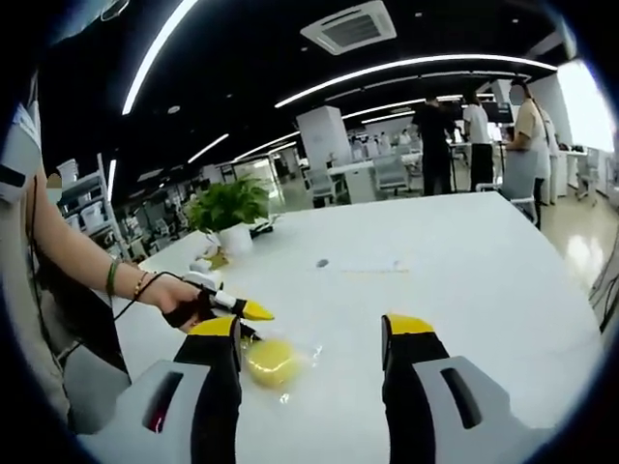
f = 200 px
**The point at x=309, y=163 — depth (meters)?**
around 5.73 metres

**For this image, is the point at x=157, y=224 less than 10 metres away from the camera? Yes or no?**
yes

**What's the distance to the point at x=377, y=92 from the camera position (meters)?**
around 4.64 metres

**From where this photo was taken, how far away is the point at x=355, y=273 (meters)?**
around 0.50 metres

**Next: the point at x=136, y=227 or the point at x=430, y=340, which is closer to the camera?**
the point at x=430, y=340

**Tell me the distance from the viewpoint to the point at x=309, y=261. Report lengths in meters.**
around 0.63 metres

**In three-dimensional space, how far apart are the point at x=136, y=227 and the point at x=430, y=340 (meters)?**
around 6.49 metres

